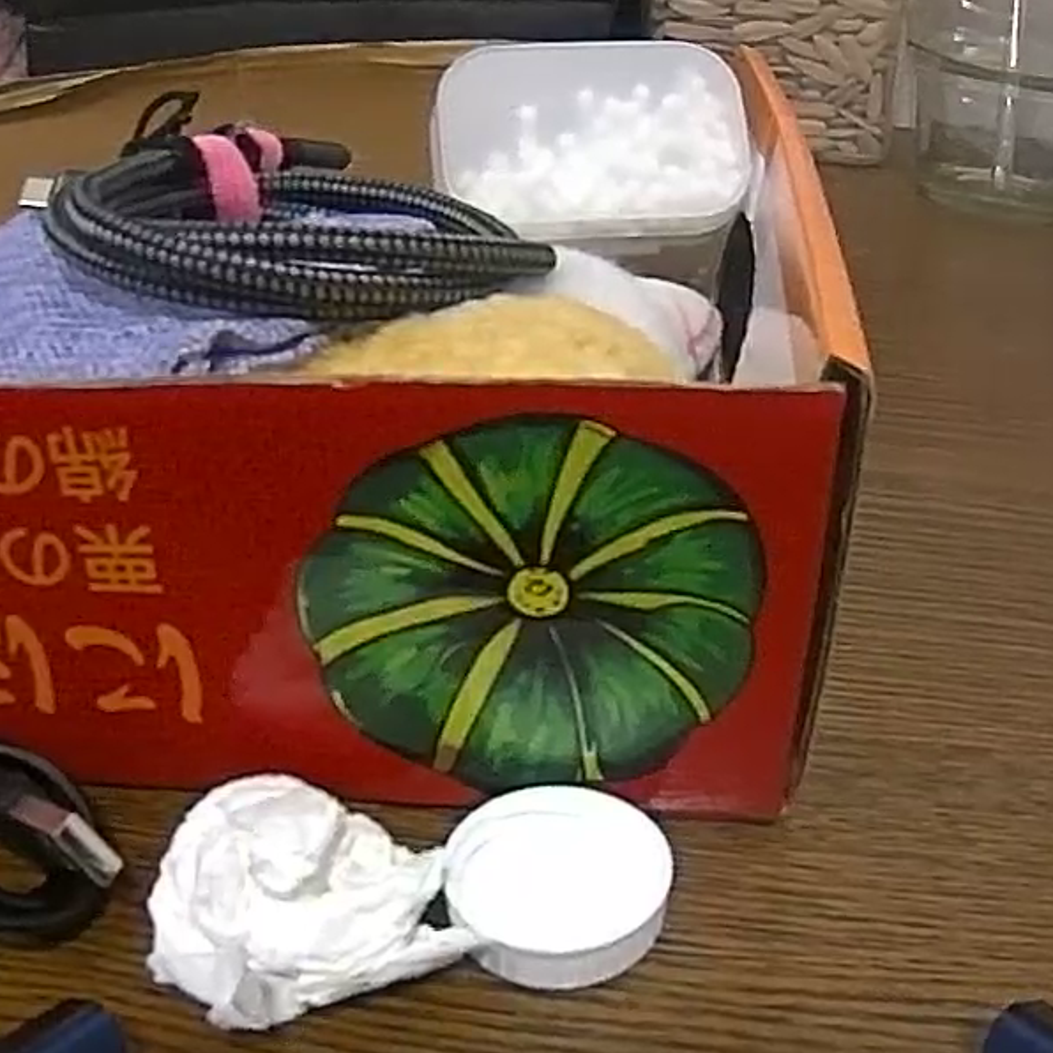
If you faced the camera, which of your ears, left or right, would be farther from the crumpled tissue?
left
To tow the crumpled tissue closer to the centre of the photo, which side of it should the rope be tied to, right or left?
right
